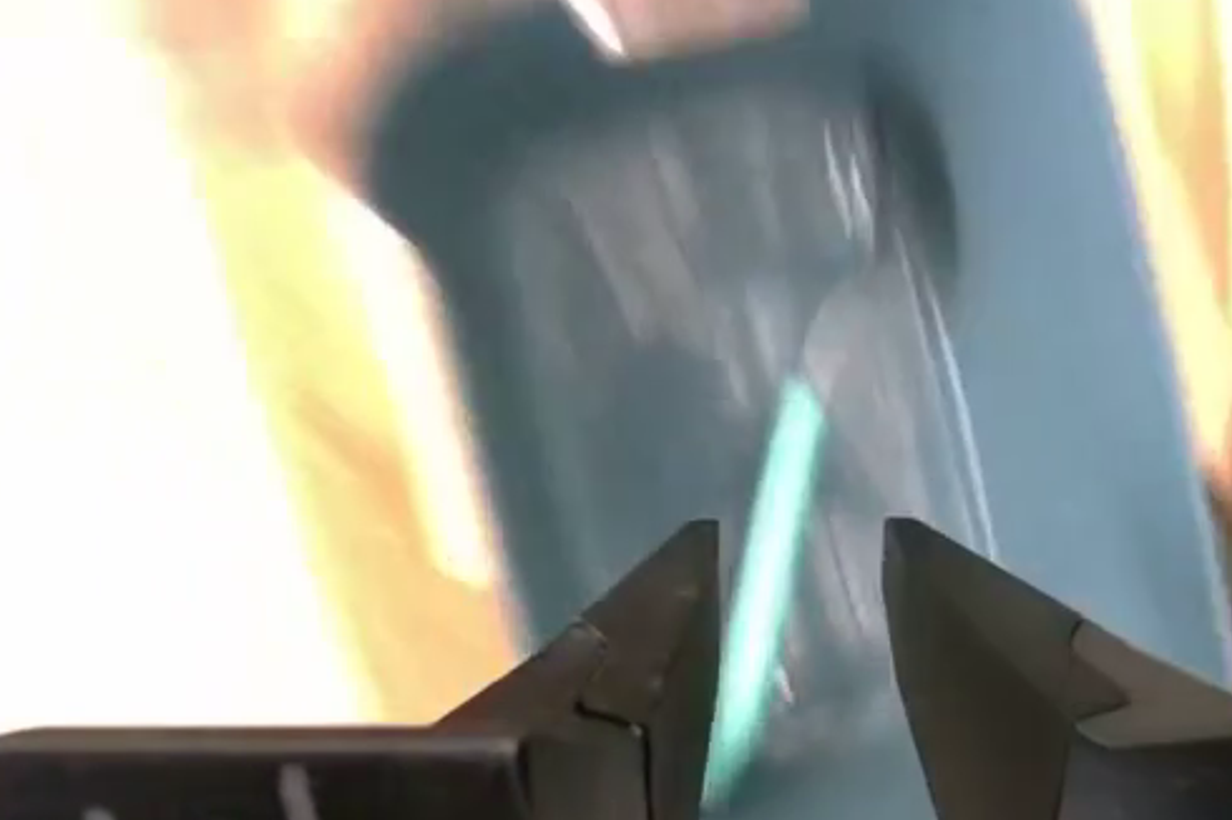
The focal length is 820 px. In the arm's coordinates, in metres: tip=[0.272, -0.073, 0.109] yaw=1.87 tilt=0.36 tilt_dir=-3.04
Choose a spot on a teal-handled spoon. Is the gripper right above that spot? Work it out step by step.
Teal-handled spoon: at (790, 448)
Spot straight below the gripper: (743, 487)
Offset right in the picture ≈ 0.013 m
Offset up in the picture ≈ 0.011 m
Picture right, in the arm's axes = (cos(yaw), sin(yaw)) = (cos(1.87), sin(1.87)) = (-0.295, 0.956)
Picture up, in the arm's axes = (-sin(yaw), cos(yaw)) = (-0.956, -0.295)
Move = offset right · picture right + offset up · picture up = 0.013 · (-0.295, 0.956) + 0.011 · (-0.956, -0.295) = (-0.014, 0.009) m
Goal = tip + move = (0.272, -0.073) + (-0.014, 0.009) = (0.258, -0.064) m
Distance to move = √((-0.014)² + 0.009²) = 0.017 m
Lined up (within 0.02 m)? 0.017 < 0.02, so yes
